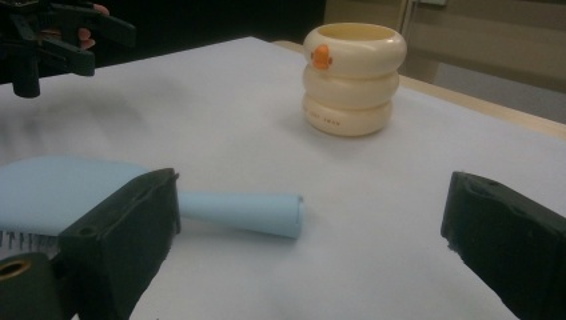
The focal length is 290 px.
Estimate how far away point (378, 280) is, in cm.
18.0
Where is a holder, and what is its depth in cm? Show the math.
Location: (353, 76)
Edges: (303, 80), (398, 80)
Span in pixels = 398 − 303 = 95 px
Real span ≈ 9.6 cm
Distance from the camera = focal length × real span ÷ span in pixels = 290 × 9.6 ÷ 95 = 29.3 cm
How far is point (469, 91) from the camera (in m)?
1.643
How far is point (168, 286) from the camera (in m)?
0.178
